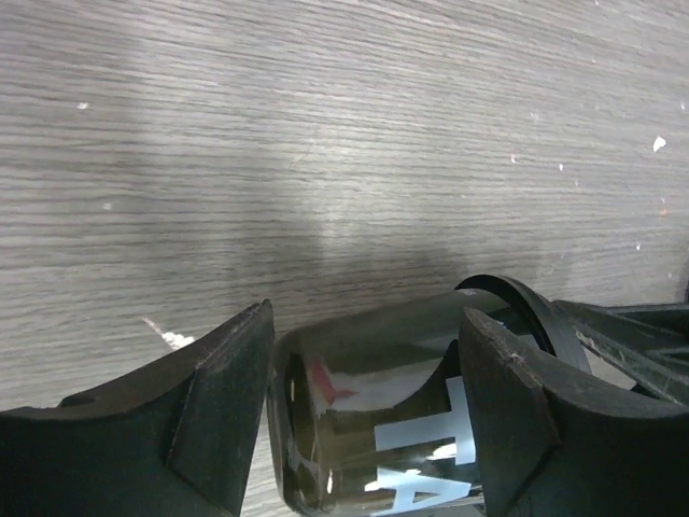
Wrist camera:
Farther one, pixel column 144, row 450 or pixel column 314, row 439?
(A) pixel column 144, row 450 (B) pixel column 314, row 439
(B) pixel column 314, row 439
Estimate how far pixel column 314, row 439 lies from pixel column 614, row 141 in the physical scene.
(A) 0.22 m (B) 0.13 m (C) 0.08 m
(A) 0.22 m
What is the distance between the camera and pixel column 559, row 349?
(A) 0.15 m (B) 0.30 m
(A) 0.15 m
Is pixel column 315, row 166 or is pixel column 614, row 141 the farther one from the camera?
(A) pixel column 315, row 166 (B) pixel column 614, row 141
(B) pixel column 614, row 141
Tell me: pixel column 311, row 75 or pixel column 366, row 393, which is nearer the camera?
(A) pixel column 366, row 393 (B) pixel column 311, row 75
(A) pixel column 366, row 393
